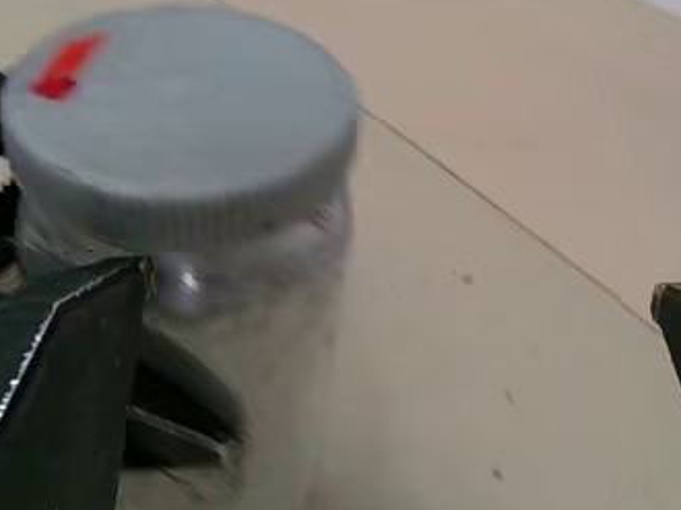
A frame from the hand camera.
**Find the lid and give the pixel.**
(x=184, y=116)

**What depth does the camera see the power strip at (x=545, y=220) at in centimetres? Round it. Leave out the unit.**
Not found.

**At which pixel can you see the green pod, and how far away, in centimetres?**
No green pod in this image.

